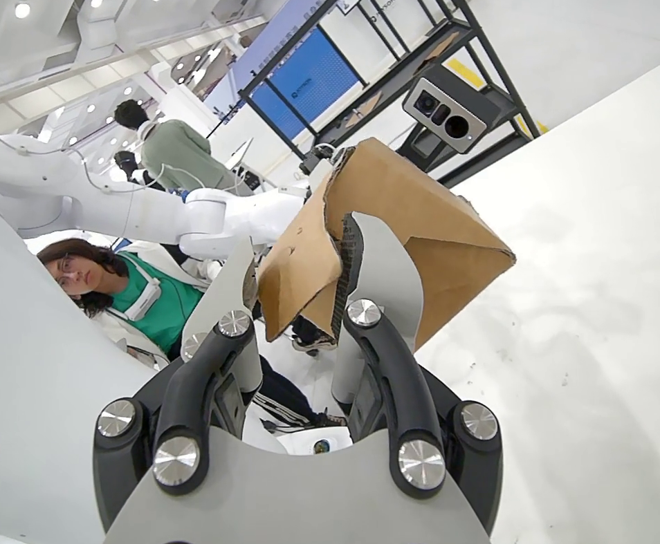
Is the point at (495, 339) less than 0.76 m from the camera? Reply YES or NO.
YES
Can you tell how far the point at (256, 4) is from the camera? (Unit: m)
Roughly 4.971 m.
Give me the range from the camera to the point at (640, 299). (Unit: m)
Looks like 0.321 m.
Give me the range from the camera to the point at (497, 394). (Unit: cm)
About 36.5 cm.
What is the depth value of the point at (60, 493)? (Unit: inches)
Somewhere near 11.5 in.
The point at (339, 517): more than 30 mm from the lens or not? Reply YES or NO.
YES
